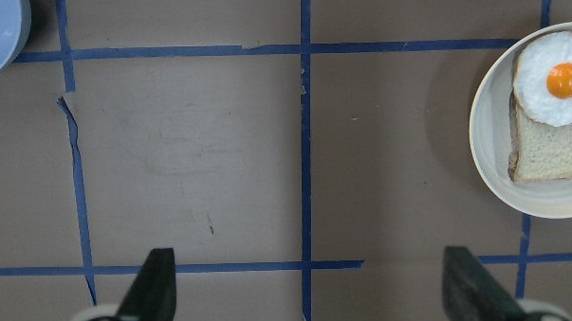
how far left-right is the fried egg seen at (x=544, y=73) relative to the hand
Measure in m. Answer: right 0.249 m
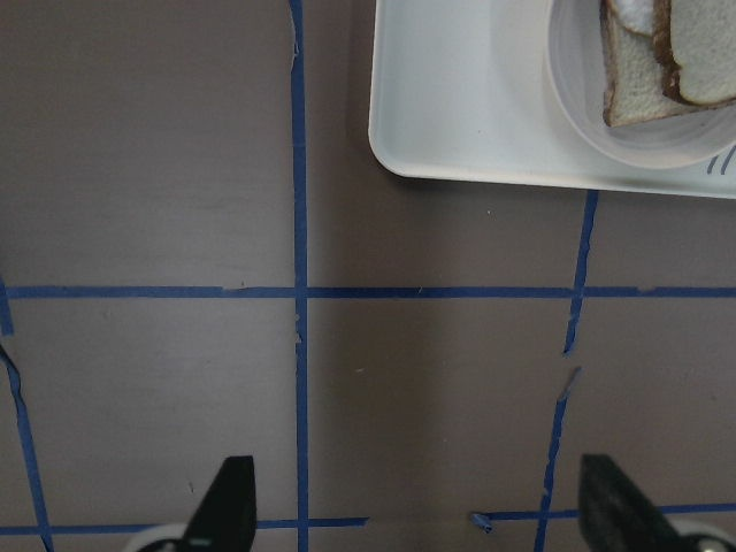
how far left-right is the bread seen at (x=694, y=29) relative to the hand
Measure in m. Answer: right 0.208 m
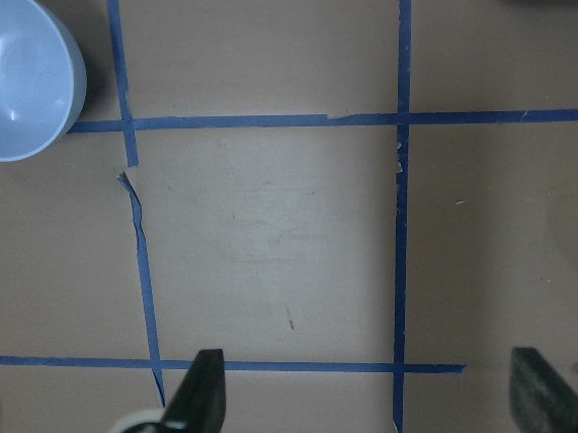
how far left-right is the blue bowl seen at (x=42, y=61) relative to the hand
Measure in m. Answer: left 0.255 m
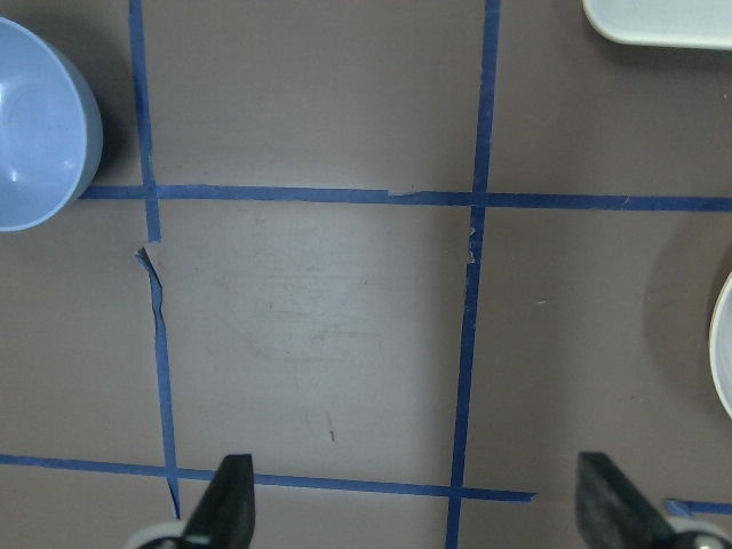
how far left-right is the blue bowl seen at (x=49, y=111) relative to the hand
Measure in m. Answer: left 0.241 m
